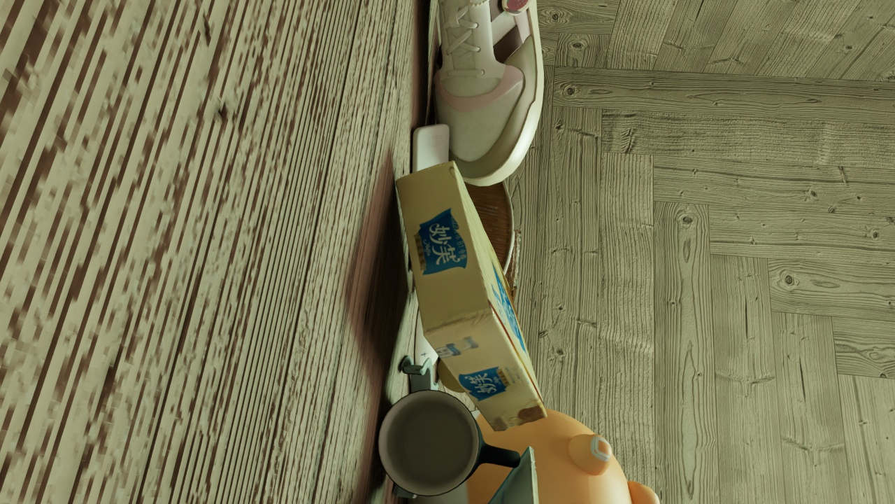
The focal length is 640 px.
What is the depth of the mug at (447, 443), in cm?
57.0
